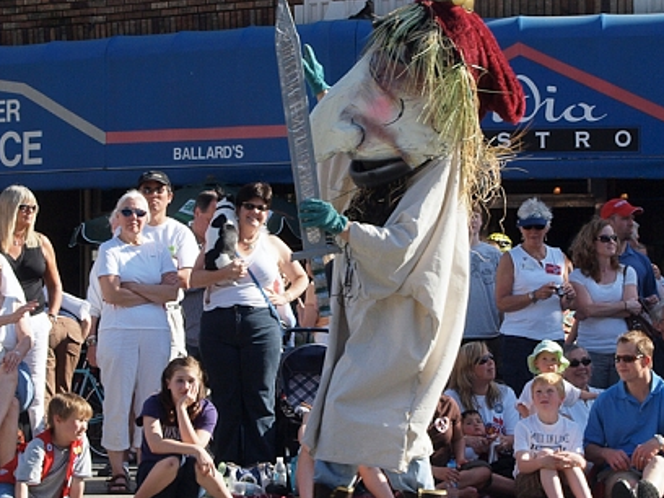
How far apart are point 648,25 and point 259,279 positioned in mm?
5996

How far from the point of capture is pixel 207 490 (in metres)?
8.83

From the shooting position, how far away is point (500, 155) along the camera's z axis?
7746mm

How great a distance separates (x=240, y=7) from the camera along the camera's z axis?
16314 mm

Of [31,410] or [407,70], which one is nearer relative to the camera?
[407,70]

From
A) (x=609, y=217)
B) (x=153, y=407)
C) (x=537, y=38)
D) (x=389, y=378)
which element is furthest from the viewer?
(x=537, y=38)

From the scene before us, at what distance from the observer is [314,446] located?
7082 mm

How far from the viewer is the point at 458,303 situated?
23.5 feet

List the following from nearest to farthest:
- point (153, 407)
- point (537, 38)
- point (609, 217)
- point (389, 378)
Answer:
point (389, 378) → point (153, 407) → point (609, 217) → point (537, 38)

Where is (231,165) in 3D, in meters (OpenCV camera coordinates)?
(-0.91, -0.76, 15.43)

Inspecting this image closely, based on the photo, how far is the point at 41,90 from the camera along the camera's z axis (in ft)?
53.5

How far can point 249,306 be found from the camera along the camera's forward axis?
31.9 ft

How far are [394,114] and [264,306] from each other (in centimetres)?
298

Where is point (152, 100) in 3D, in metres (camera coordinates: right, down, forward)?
(-1.67, -1.38, 15.79)

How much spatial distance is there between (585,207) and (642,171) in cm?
158

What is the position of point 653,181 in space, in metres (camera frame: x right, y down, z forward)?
(3.08, -0.65, 16.15)

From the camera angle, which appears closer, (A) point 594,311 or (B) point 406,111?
(B) point 406,111

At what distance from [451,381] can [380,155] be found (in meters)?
3.18

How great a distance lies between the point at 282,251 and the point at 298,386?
84 cm

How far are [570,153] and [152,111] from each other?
393 cm

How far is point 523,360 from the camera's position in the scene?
10463mm

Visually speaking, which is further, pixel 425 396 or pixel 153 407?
pixel 153 407

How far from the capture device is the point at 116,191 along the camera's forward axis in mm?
17970
